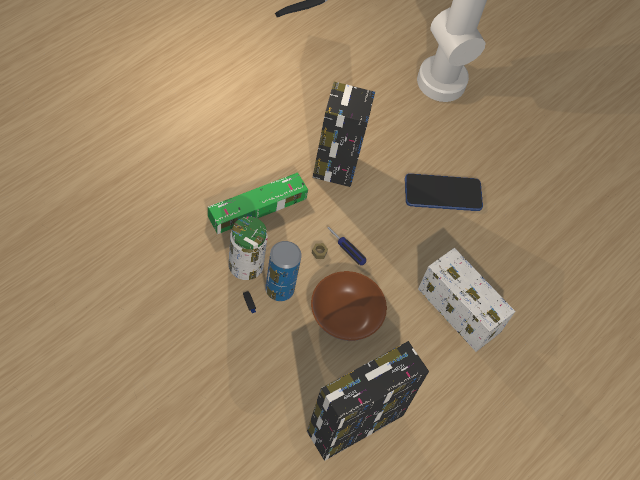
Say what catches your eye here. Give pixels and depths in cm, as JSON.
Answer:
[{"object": "can", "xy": [283, 270], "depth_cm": 156.3}, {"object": "box", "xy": [342, 133], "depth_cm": 167.0}]

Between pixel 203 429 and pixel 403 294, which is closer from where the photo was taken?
pixel 203 429

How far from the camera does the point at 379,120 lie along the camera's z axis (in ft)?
6.227

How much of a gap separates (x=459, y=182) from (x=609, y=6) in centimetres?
65.1

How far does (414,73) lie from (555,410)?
0.766m

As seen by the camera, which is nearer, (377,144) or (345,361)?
(345,361)

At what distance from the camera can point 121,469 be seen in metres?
1.489

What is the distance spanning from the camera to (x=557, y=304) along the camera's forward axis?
1732mm

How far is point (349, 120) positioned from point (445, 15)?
35.2cm

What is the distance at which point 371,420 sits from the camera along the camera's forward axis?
4.838 ft

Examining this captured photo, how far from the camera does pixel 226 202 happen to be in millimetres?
1717

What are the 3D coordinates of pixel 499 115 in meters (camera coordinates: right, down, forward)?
(0.374, -0.260, 1.941)

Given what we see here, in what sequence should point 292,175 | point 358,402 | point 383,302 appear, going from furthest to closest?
point 292,175 > point 383,302 > point 358,402

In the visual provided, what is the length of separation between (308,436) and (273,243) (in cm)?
37.2

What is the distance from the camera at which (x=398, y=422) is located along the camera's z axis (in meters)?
1.582

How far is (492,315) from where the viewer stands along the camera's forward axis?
160.2cm

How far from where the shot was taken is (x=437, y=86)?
6.282ft

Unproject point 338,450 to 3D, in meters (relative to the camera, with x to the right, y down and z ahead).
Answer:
(0.030, 0.345, 1.526)
